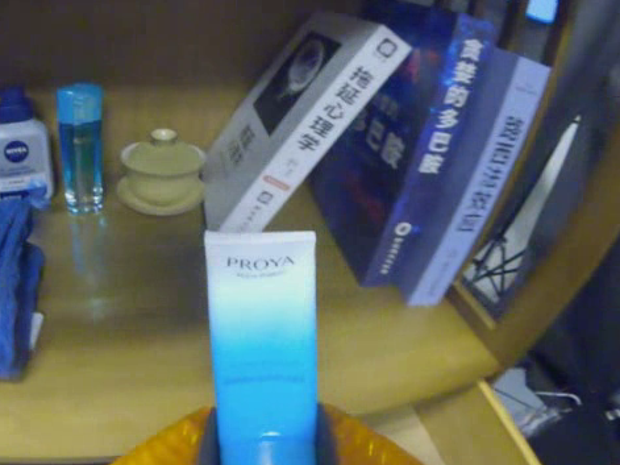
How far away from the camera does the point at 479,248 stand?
357 millimetres

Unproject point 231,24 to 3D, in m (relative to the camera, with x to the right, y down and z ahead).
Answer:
(-0.074, -0.241, 0.382)

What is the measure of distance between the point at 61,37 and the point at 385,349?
0.43m

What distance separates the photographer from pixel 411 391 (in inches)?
11.16

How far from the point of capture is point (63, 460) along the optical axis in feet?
0.59

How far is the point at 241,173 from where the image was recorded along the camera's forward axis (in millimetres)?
359

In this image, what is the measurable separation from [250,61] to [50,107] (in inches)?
8.41

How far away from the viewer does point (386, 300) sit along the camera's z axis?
0.36 m

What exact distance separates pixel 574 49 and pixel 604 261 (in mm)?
560

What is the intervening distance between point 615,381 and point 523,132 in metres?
0.94

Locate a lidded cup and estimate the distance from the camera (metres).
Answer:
(162,171), 0.357 metres

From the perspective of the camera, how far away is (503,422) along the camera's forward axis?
0.29 metres

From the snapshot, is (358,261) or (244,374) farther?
(358,261)

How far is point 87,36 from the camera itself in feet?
1.08

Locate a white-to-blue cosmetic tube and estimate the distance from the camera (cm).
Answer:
[263,353], 13.3 cm

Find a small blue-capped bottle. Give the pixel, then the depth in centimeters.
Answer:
(19, 149), 31.7 centimeters

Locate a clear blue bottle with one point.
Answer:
[80,146]

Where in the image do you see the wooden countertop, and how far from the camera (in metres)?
(130,353), 0.258 metres

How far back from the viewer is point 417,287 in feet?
1.17

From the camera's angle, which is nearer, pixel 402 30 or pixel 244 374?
pixel 244 374

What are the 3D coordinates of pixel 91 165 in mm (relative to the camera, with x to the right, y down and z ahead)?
(-196, -72, 351)

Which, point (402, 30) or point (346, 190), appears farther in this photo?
point (346, 190)
